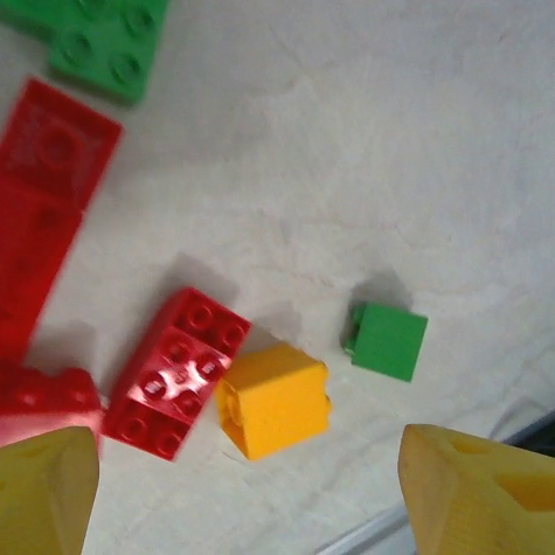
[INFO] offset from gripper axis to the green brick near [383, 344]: right: 7cm, down: 5cm
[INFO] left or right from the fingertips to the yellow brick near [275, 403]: right
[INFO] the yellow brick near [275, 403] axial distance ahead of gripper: 7cm
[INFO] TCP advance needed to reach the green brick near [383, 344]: 11cm
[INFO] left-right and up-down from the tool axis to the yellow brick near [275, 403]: right: 1cm, down: 5cm
